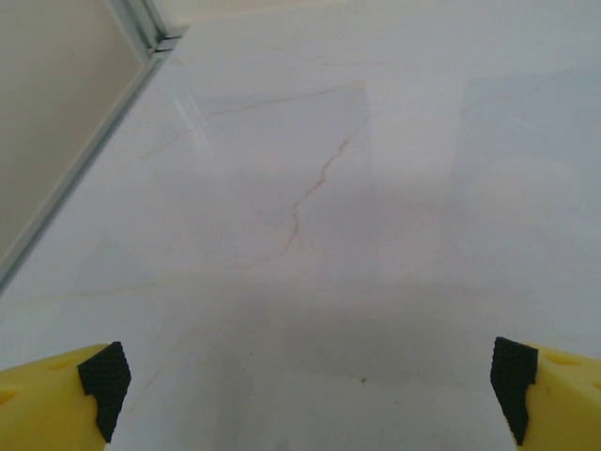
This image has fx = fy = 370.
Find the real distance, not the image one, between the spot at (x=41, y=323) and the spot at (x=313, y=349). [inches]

~6.4 inches

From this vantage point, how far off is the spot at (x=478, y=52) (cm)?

~28.5 centimetres

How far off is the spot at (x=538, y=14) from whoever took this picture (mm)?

~300 millimetres

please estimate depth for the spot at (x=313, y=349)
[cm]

~17.2 centimetres

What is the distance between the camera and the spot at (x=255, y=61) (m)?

~0.347 metres

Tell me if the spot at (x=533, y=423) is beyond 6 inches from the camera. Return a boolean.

False

